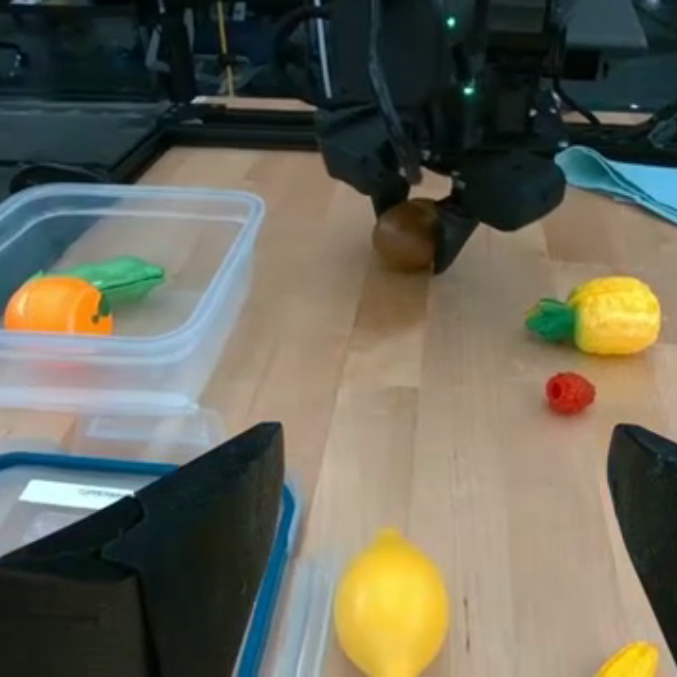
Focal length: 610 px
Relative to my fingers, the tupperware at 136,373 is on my left.
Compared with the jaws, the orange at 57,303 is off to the left.
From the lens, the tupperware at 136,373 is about 30.7 centimeters away.
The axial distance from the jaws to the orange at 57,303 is 22.4 centimeters.
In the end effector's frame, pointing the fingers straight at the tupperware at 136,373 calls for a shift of 14.2 centimeters to the left and 6.3 centimeters down.
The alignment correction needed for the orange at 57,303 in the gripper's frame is 19.7 centimeters to the left and 3.8 centimeters down.
